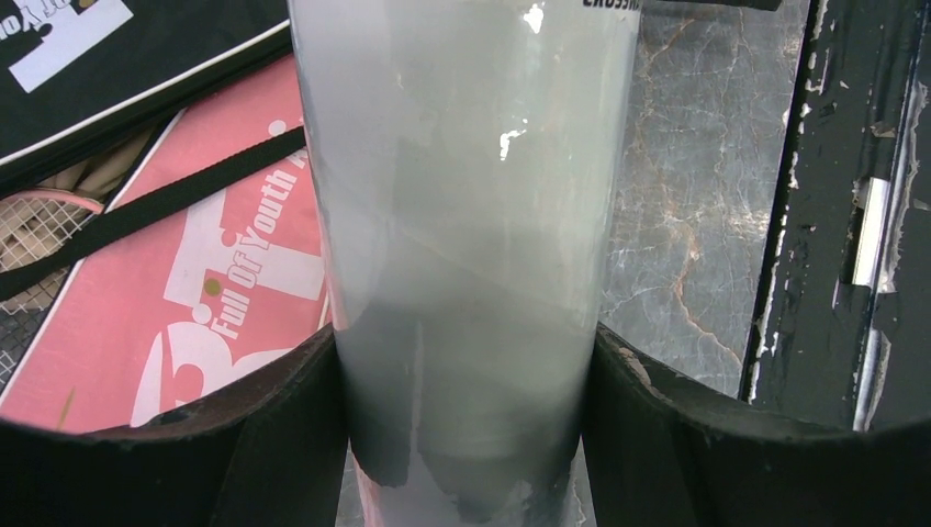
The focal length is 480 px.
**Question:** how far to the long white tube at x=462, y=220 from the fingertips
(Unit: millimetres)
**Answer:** about 76 mm

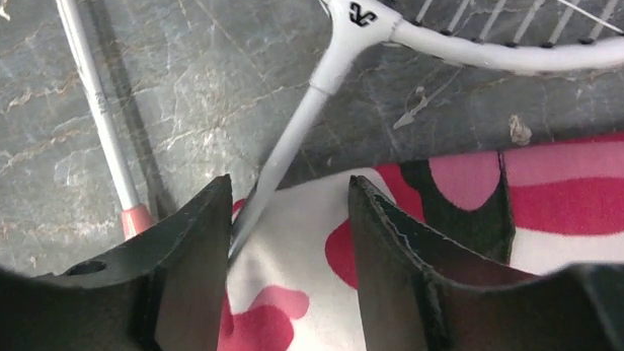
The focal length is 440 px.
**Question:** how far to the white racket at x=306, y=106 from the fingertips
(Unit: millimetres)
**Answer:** about 28 mm

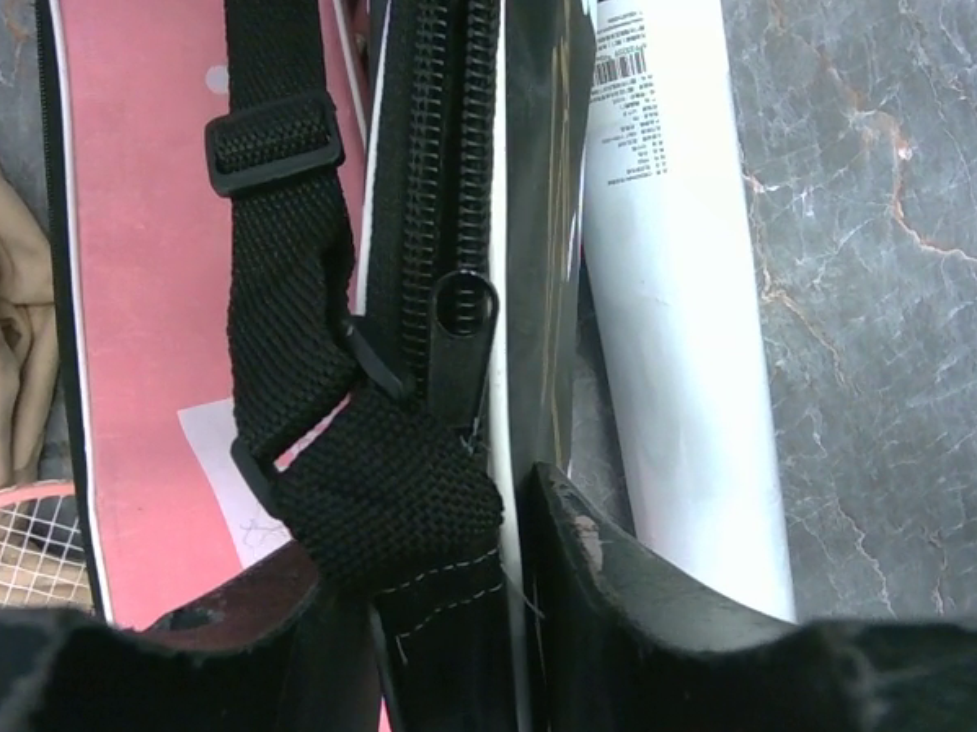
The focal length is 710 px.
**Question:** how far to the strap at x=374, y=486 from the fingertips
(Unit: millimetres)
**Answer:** about 61 mm

